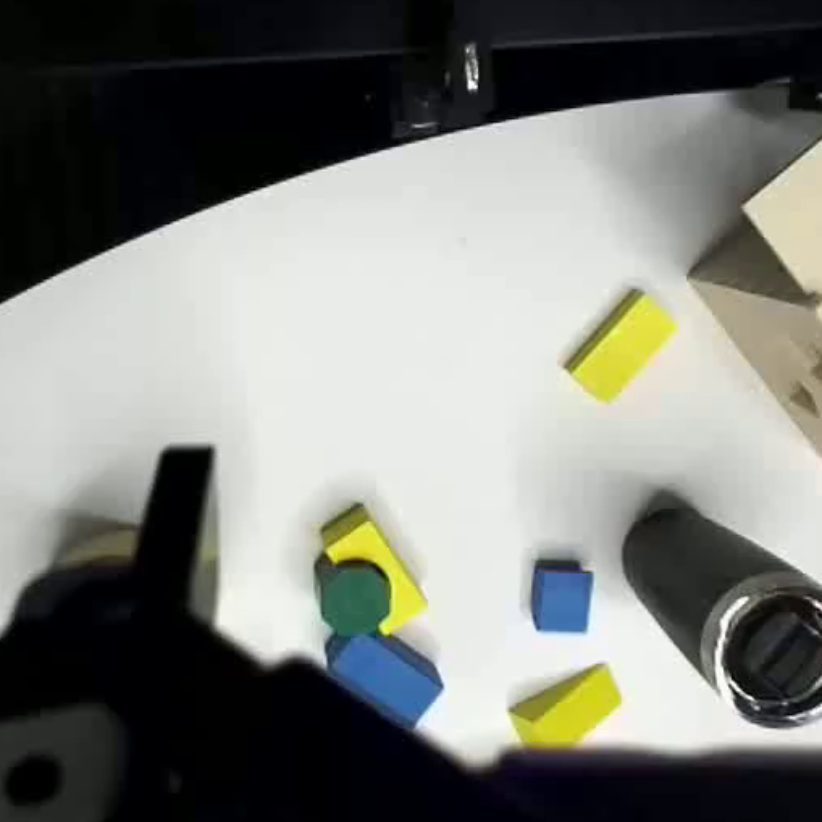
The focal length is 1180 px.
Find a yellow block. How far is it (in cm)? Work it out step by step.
Pixel: (640, 327)
Edge pixels: (585, 387), (657, 305)
Apparent span = √((657 − 585)² + (387 − 305)²) = 109 px
True span ≈ 5.7 cm
Depth = focal length × true span / apparent span = 1180 × 5.7 / 109 = 61.7 cm
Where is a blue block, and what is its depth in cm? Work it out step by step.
Pixel: (381, 671)
Edge pixels: (334, 636), (431, 703)
Apparent span = √((431 − 334)² + (703 − 636)²) = 118 px
True span ≈ 6.8 cm
Depth = focal length × true span / apparent span = 1180 × 6.8 / 118 = 68.0 cm
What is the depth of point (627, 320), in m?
0.625
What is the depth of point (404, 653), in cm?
66.7
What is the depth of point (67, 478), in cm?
63.5
